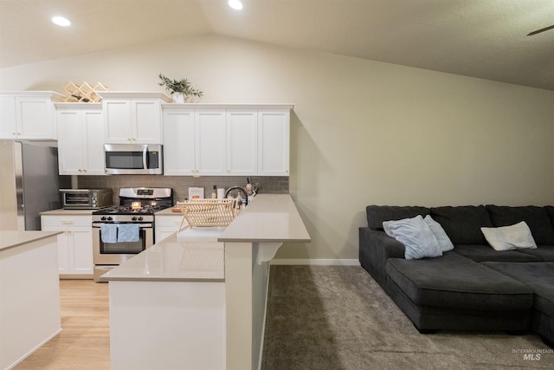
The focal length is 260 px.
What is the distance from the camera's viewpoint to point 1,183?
307 centimetres

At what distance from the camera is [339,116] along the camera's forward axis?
3.82 m

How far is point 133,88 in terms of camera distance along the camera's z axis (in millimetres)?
3822

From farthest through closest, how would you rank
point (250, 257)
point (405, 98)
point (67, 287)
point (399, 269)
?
point (405, 98) > point (67, 287) > point (399, 269) > point (250, 257)

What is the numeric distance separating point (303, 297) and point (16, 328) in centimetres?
243

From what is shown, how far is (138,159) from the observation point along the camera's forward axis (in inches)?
138

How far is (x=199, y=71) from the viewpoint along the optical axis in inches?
151

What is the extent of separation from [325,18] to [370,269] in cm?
304

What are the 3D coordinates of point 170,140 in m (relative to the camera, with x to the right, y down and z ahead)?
(-1.44, -0.60, 3.55)

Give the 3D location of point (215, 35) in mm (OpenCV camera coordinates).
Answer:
(-896, -2168, 3793)

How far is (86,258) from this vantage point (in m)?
3.39

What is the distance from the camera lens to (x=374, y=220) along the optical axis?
3559mm

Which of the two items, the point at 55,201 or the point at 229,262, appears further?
the point at 55,201

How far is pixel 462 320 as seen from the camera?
88.7 inches

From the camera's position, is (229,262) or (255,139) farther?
(255,139)

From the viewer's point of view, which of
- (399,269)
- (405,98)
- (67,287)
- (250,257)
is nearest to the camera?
(250,257)

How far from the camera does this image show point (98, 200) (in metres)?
3.58

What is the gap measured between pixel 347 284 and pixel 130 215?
9.45 ft

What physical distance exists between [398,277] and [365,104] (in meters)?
2.43

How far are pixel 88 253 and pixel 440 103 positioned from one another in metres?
5.24

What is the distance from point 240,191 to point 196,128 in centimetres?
107

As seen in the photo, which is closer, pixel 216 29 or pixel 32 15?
pixel 32 15

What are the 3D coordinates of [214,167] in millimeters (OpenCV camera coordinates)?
(-860, -237, 3590)
